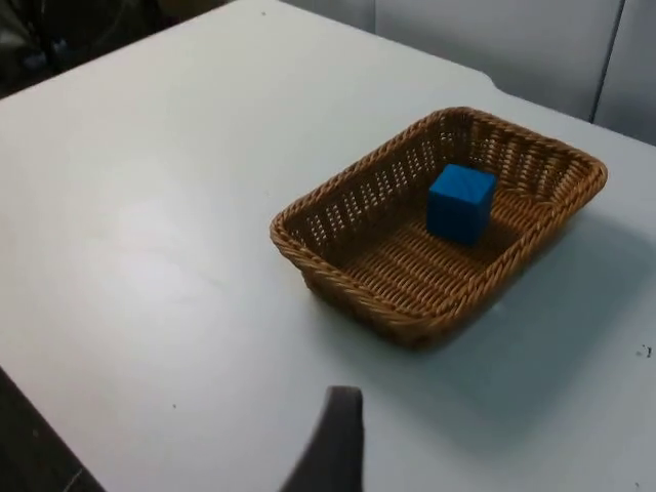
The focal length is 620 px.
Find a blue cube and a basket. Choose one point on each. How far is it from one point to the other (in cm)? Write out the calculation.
Blue cube: pixel (461, 195), depth ≈ 58.7 cm
Basket: pixel (356, 238), depth ≈ 63.4 cm
Gap in the image plane ≈ 10.4 cm
Depth gap = 63.4 − 58.7 = 4.7 cm
Total distance = √(gap in the image plane² + depth gap²) = √(10.4² + 4.7²) = 11.4 cm
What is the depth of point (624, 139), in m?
0.751
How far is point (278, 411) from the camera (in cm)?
49.6
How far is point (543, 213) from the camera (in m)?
0.647
